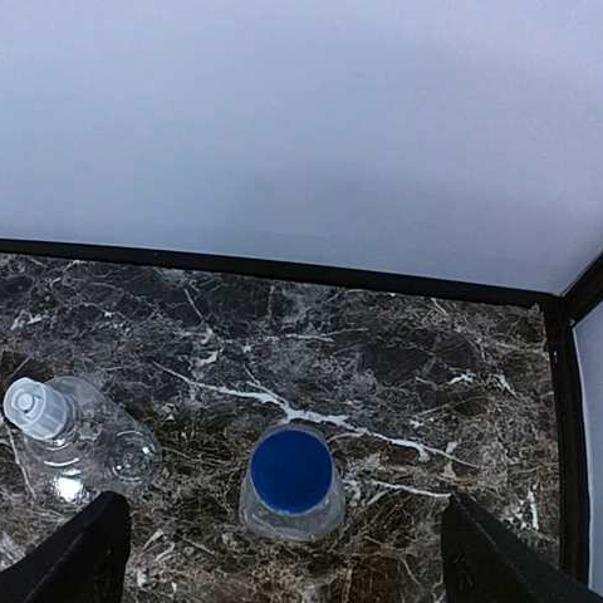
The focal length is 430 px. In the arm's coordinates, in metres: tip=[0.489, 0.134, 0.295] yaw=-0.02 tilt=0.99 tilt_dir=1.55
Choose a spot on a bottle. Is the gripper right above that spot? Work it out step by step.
Bottle: pixel (290, 496)
Spot straight below the gripper: (285, 528)
Offset right in the picture ≈ 0.002 m
Offset up in the picture ≈ 0.012 m
Picture right, in the arm's axes = (cos(yaw), sin(yaw)) = (cos(-0.02), sin(-0.02)) = (1.000, -0.020)
Picture up, in the arm's axes = (-sin(yaw), cos(yaw)) = (0.020, 1.000)
Move = offset right × picture right + offset up × picture up = 0.002 × (1.000, -0.020) + 0.012 × (0.020, 1.000) = (0.002, 0.012) m
Target = tip + move = (0.489, 0.134) + (0.002, 0.012) = (0.491, 0.146) m
Length of the move = √(0.002² + 0.012²) = 0.012 m
Lined up (within 0.02 m)? 0.012 < 0.02, so yes
